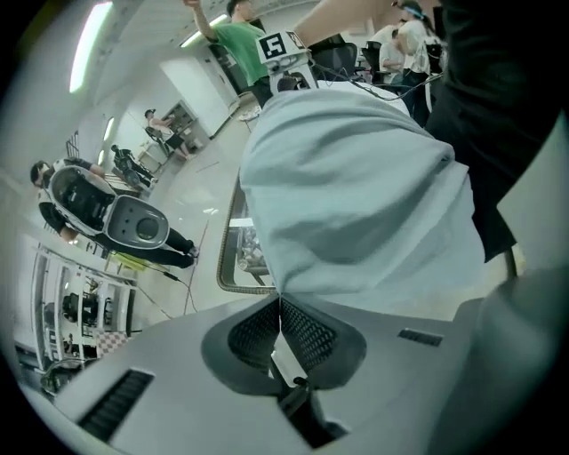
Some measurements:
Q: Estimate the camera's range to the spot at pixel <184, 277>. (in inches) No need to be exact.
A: That's 50 in.
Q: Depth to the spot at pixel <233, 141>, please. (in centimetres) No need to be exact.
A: It's 229 cm away.
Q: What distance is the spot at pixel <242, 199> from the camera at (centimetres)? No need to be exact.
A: Its depth is about 46 cm.
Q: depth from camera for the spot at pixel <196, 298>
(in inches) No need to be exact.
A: The depth is 44 in.
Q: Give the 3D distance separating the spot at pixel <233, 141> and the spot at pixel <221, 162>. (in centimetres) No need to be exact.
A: About 63 cm apart.
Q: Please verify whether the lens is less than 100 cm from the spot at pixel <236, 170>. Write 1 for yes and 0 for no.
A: 0
